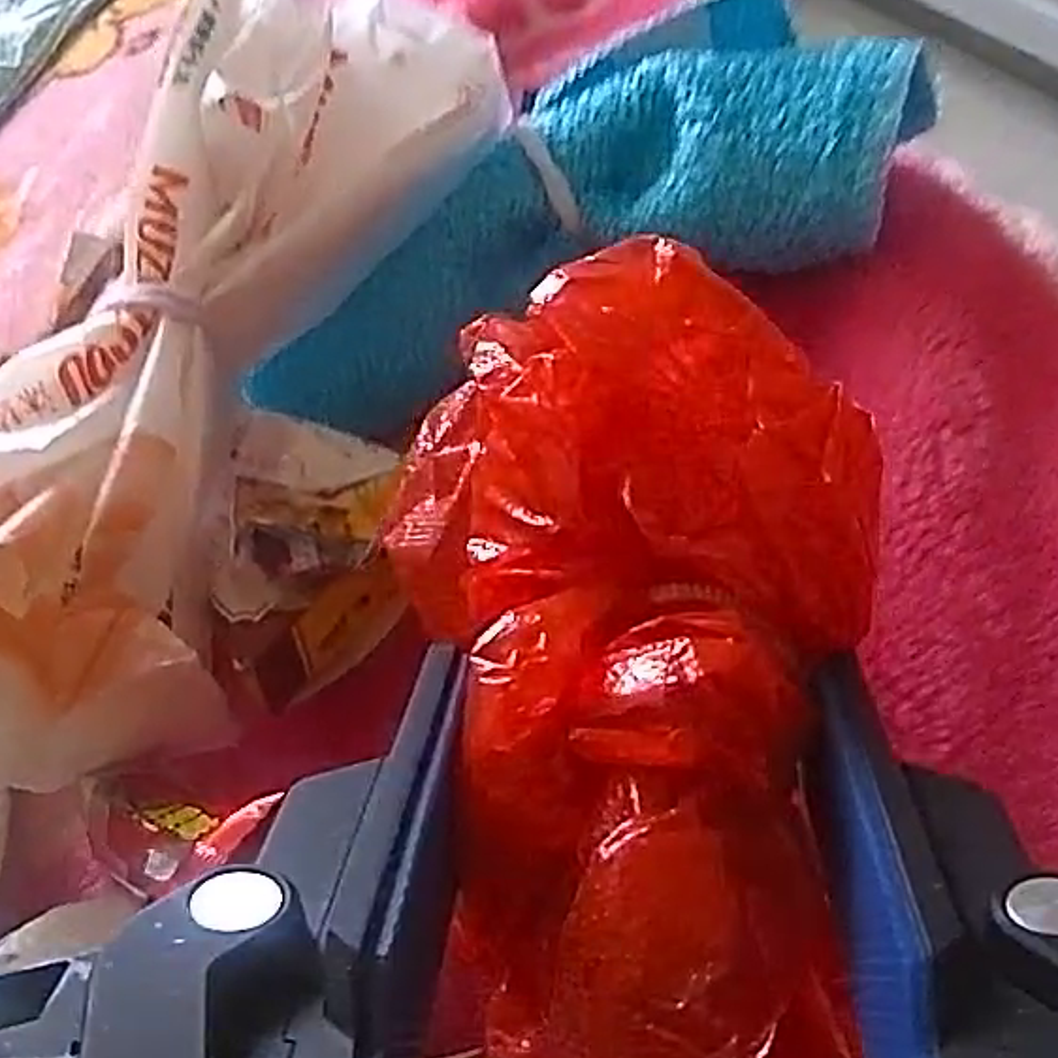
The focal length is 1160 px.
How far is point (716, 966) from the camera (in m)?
0.091
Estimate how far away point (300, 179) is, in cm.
21.2
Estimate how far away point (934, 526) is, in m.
0.188
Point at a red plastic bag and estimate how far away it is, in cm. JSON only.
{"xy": [646, 516], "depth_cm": 11.3}
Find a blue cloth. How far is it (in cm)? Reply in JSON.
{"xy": [720, 134], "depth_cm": 22.4}
